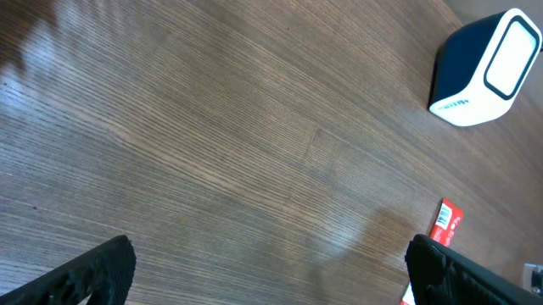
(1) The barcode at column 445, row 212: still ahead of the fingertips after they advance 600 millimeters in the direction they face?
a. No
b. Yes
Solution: a. No
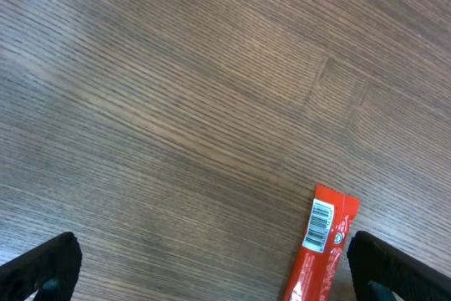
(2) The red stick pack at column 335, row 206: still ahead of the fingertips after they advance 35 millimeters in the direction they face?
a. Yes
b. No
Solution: a. Yes
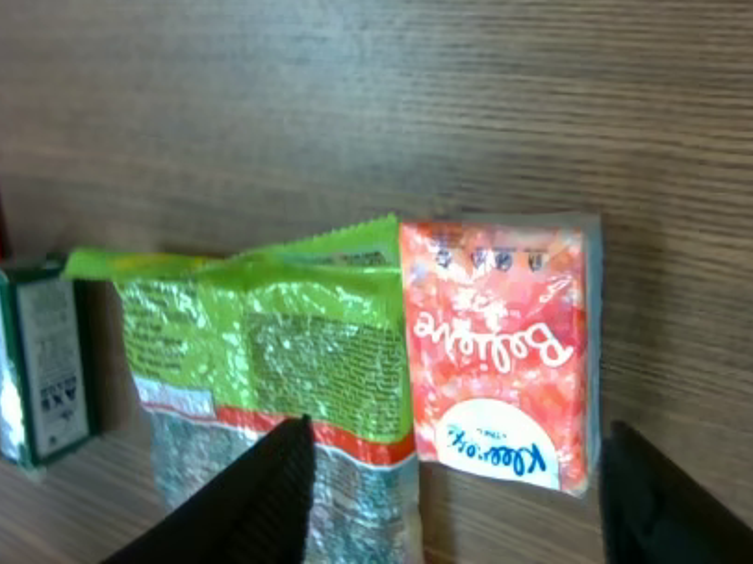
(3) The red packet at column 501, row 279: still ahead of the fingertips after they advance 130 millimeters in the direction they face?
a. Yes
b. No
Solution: b. No
